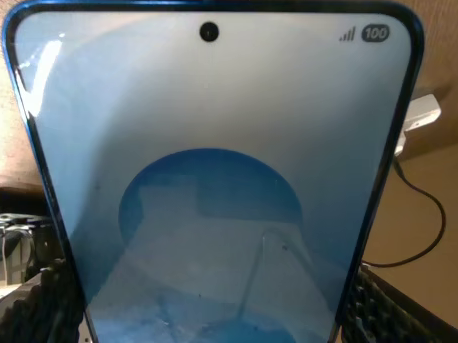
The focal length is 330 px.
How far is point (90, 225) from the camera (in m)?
0.08
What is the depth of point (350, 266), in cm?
8.3
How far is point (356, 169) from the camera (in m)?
0.07
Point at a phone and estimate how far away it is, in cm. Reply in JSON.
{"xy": [214, 107], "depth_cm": 6.4}
